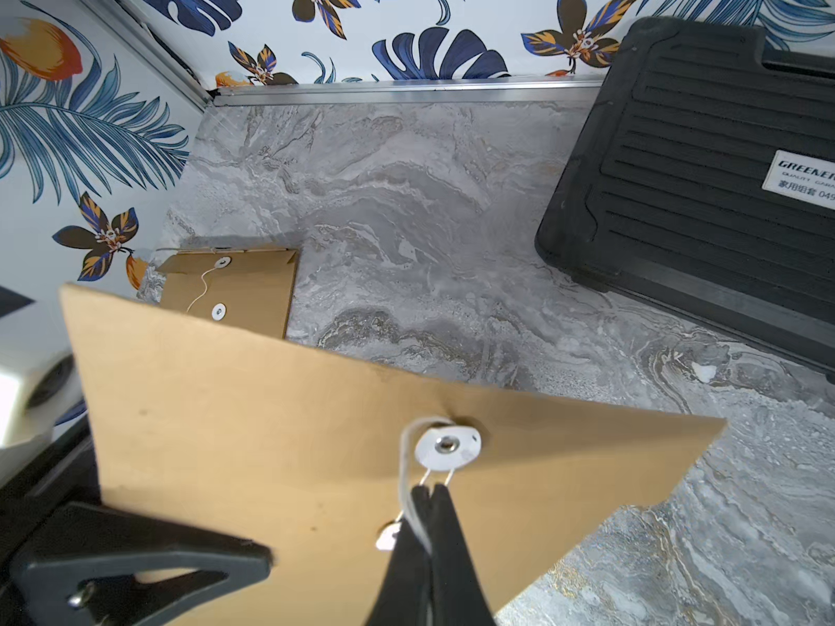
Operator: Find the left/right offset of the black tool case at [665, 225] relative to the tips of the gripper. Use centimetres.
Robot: right by 22.1 cm
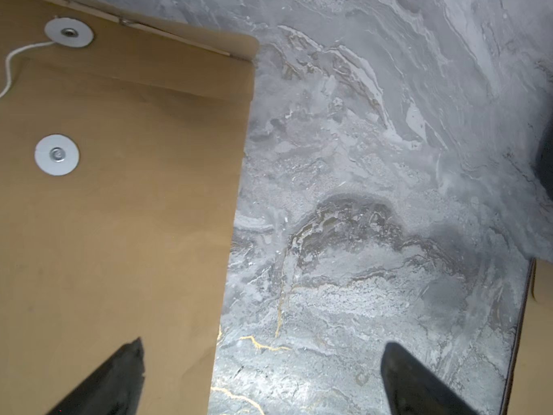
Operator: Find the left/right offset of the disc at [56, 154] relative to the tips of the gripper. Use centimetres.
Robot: left by 13.4 cm
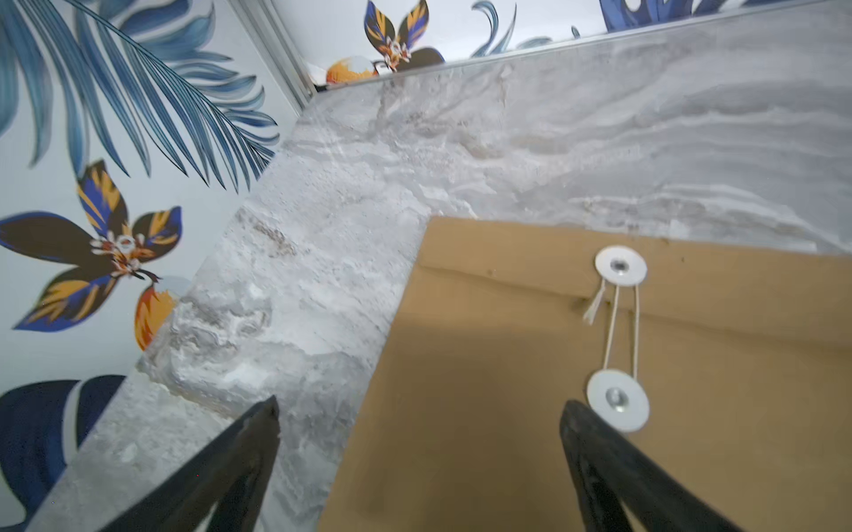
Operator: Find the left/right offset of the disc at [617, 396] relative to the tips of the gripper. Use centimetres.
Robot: right by 9.2 cm
